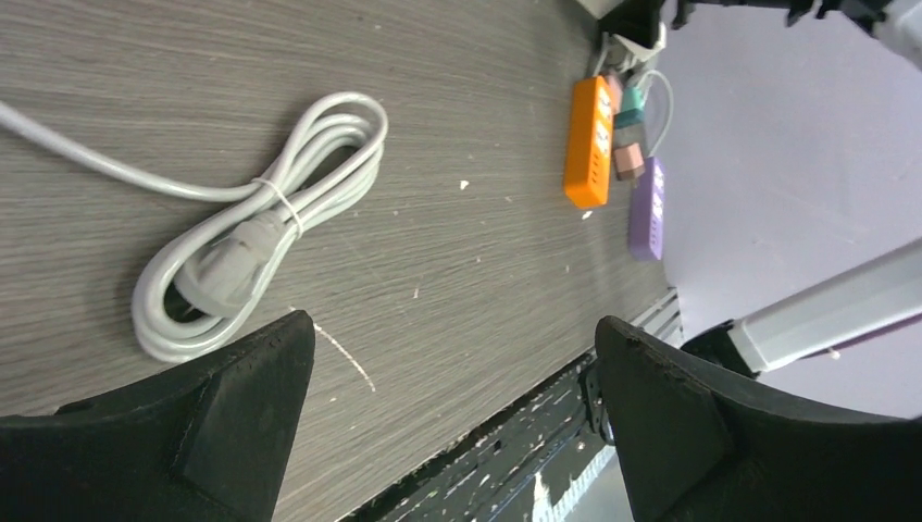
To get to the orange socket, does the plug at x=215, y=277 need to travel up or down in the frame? Up
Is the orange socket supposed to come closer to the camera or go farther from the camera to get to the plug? Closer
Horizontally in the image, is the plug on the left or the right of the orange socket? Left
